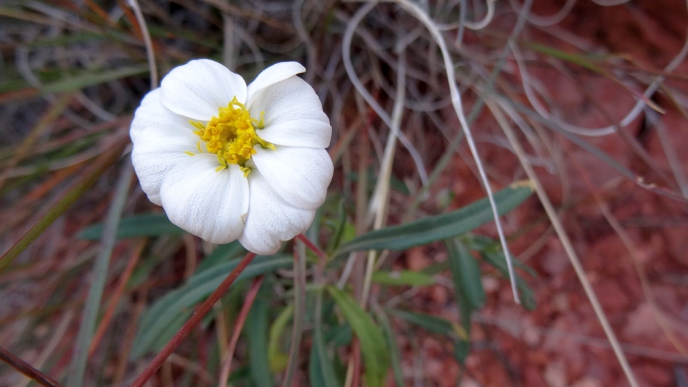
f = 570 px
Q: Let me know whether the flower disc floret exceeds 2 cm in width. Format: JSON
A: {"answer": false}
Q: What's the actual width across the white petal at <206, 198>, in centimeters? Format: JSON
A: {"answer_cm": 1.0}
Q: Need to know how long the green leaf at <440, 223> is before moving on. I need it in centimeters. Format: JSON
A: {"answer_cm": 3.3}
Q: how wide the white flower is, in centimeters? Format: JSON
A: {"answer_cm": 2.7}
